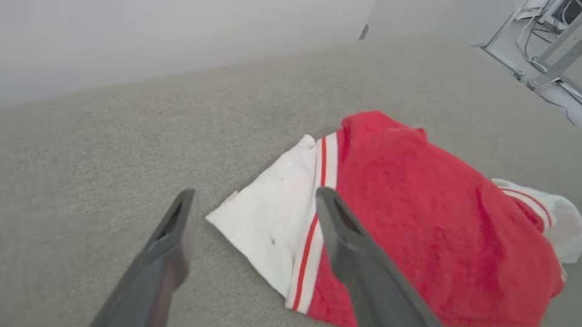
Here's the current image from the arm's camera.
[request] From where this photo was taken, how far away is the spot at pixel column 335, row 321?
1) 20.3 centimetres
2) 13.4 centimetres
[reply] 1
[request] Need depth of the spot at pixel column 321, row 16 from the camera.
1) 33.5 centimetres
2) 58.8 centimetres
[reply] 2
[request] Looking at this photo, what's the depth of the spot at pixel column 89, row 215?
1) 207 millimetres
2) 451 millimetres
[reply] 1
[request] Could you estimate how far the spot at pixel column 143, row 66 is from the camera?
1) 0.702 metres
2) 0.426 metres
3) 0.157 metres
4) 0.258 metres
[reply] 2
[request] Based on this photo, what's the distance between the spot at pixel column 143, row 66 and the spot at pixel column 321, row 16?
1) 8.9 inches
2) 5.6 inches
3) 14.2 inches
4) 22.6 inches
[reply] 3
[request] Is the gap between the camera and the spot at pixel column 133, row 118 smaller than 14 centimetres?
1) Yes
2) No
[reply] 2
